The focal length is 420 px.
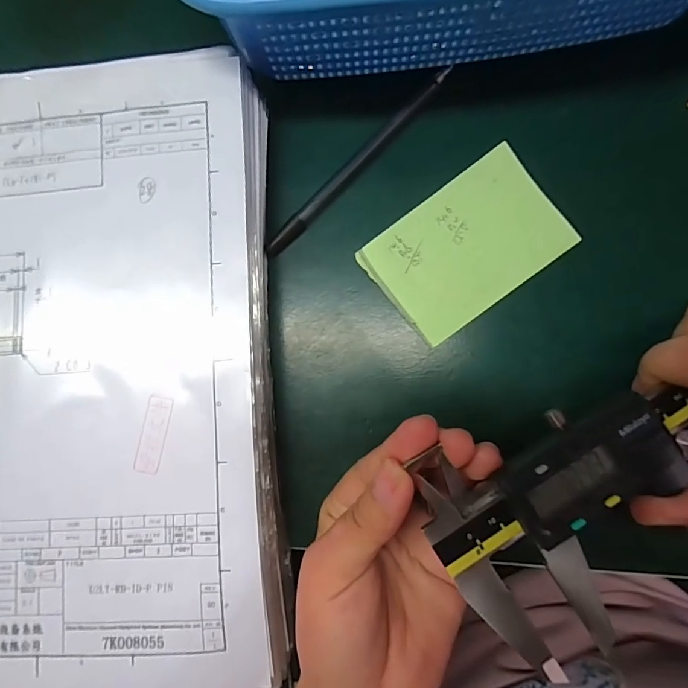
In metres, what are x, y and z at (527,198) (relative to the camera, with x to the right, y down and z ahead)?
(0.098, -0.077, 0.225)

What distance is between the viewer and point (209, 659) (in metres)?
0.189

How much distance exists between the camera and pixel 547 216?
0.733 feet

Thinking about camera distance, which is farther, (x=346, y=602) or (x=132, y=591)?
(x=132, y=591)

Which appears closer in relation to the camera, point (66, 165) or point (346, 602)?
point (346, 602)

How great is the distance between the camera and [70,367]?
20.6 centimetres

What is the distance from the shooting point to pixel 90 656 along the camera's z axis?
19.0 cm

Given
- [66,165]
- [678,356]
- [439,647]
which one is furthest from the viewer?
[66,165]

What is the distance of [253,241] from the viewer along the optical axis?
208 millimetres

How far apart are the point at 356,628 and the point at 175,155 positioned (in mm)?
224

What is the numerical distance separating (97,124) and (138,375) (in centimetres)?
12.9

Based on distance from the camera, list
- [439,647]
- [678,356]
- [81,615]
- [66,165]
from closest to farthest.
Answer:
[678,356]
[439,647]
[81,615]
[66,165]

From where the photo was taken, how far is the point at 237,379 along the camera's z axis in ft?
0.639

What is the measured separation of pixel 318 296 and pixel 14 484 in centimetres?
17.4

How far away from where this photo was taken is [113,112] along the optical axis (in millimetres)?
212

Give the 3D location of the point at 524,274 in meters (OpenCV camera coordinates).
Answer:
(0.095, -0.037, 0.223)

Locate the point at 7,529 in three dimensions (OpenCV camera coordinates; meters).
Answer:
(-0.159, 0.088, 0.200)

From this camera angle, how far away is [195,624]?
0.617ft

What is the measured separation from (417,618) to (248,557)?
0.076 meters

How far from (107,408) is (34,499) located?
54 mm

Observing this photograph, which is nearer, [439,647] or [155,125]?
[439,647]

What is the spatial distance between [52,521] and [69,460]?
0.092 ft

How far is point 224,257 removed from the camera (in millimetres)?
203
